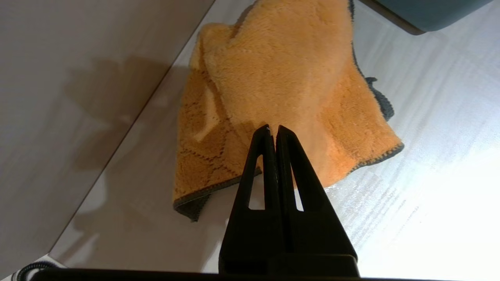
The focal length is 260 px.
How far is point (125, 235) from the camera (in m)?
0.213
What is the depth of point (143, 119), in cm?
21.2
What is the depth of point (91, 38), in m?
0.127
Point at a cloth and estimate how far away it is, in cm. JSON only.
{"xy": [281, 90], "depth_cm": 14.5}
